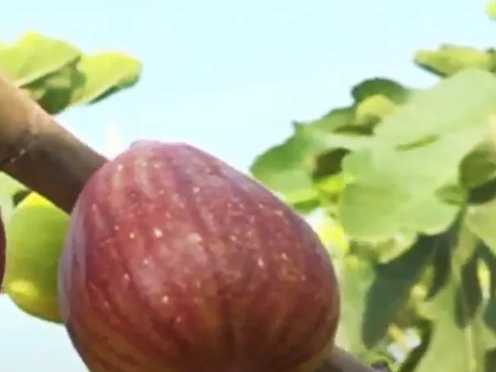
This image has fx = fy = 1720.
Prompt: What is the distance between the camera and the green unripe fruit near [34, 256]? In cm, please. Use a full sentence.
Response: The green unripe fruit near [34, 256] appears at a camera distance of 37.1 cm.

Prompt: Depth to the spot at pixel [459, 135], please. In cm, please. Use a full sentence.
Response: In camera coordinates, the spot at pixel [459, 135] has a depth of 47.0 cm.

Prompt: If you measured from the camera, would the spot at pixel [227, 333] or the spot at pixel [41, 296] be closer? Use a full sentence.
Response: Of the spot at pixel [227, 333] and the spot at pixel [41, 296], the one in front from the camera's view is the spot at pixel [227, 333].

